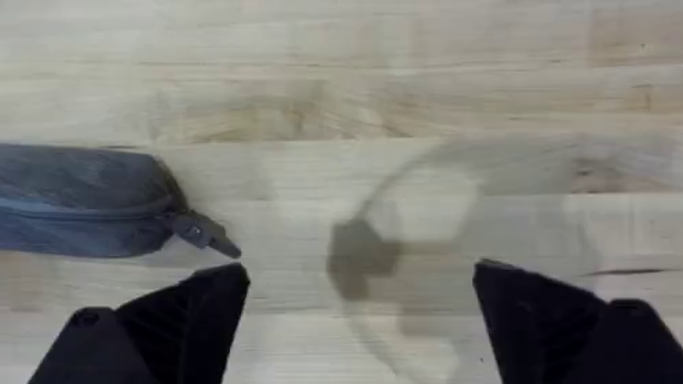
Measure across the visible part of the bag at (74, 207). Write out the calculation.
True span ≈ 7.9 cm
Opposite edges: (71, 255), (78, 149)
Span in pixels = √((78 - 71)² + (255 - 149)²) = 106 px
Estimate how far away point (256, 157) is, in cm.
39.5
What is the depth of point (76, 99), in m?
0.41
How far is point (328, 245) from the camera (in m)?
0.39
